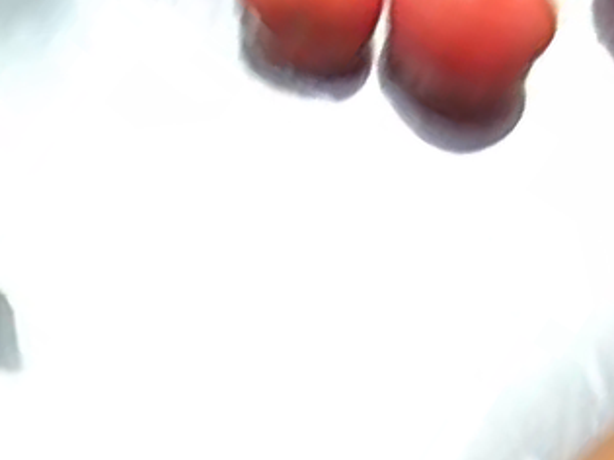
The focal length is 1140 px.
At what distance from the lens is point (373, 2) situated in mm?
485

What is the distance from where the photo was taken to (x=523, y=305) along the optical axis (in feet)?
4.824

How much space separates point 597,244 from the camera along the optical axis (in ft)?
4.644

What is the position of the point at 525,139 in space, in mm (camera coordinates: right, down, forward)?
(265, -111, 1376)

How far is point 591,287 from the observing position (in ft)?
4.724

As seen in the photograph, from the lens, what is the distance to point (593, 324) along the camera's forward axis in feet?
4.802

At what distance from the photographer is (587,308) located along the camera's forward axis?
145.2cm

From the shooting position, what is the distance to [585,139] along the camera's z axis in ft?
4.434

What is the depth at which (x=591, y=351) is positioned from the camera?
1.472 meters

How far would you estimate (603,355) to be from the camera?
4.835ft
